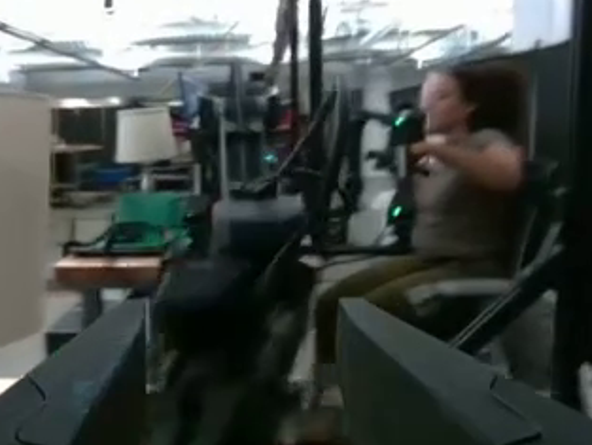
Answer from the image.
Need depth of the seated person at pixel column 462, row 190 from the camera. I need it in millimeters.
1990
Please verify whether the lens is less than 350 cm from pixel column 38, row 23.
no
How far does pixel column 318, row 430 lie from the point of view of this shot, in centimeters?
72.7
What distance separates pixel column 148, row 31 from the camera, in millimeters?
5030
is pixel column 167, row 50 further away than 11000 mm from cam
no
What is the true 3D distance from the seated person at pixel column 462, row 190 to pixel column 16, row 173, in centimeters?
162.6
